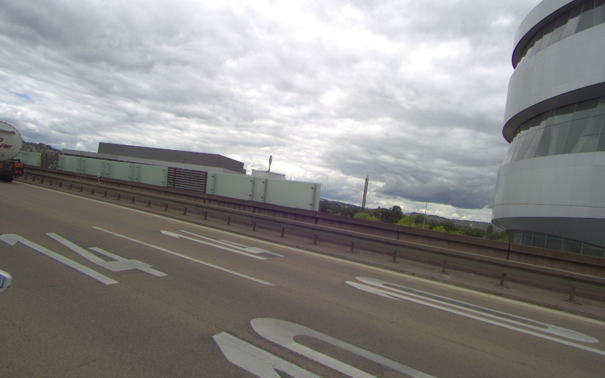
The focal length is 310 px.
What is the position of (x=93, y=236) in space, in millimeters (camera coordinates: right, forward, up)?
(-4863, 7181, -875)

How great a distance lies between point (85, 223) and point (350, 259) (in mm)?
7545

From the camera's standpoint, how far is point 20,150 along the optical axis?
18.0 metres

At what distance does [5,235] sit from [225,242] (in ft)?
15.0

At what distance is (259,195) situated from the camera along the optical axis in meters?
13.0

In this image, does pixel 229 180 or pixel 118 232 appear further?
pixel 229 180

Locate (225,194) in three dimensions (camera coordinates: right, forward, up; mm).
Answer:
(-3552, 14045, 142)

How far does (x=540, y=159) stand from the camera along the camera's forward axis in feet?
128

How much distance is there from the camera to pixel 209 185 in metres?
14.5

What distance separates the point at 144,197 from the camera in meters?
14.8

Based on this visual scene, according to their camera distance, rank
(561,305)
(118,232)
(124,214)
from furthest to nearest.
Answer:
(124,214) → (118,232) → (561,305)

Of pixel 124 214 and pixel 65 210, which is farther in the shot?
pixel 124 214

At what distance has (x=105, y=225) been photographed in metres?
8.92

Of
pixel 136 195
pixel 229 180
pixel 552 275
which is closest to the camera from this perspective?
pixel 552 275

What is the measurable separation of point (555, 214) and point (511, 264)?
37913 millimetres

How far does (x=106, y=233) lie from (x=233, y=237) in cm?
356

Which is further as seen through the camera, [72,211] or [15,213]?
[72,211]

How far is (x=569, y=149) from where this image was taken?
35.9 metres

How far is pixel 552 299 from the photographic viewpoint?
694cm

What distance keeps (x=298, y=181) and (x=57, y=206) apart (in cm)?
909

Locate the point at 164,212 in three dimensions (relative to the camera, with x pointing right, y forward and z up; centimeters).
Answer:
(-622, 1385, -64)

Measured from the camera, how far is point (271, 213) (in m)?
12.6

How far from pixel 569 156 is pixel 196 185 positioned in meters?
41.5
